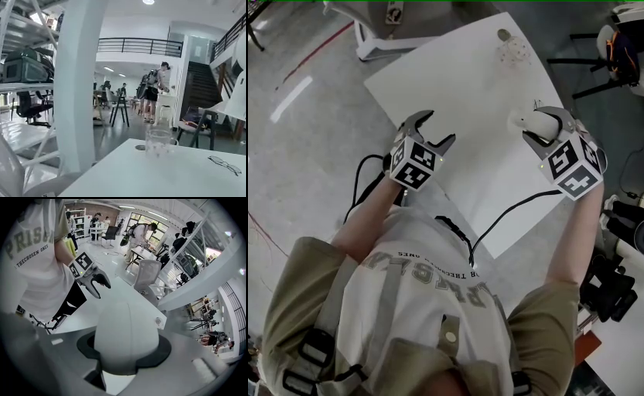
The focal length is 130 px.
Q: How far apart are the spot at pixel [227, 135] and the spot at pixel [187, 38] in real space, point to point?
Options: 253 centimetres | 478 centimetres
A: 253 centimetres
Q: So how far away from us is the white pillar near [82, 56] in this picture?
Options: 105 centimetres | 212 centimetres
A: 105 centimetres
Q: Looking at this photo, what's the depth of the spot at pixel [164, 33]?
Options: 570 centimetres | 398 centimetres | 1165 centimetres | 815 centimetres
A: 570 centimetres
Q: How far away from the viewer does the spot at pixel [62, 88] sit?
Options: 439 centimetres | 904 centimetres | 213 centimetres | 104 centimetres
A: 104 centimetres
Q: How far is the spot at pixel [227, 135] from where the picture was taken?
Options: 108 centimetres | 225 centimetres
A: 225 centimetres
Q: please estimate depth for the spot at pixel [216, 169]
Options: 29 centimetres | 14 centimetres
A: 29 centimetres
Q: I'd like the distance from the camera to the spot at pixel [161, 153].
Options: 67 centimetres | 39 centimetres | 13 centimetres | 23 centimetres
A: 39 centimetres
